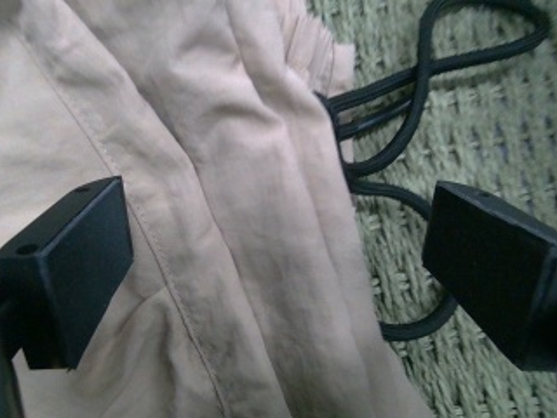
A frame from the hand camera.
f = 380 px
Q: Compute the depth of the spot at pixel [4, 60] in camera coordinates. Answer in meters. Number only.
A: 0.102
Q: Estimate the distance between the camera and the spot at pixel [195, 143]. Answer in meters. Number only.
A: 0.102
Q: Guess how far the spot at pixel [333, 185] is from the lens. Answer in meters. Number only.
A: 0.105
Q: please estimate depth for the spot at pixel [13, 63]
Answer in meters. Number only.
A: 0.102
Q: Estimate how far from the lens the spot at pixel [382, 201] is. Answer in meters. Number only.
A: 0.151
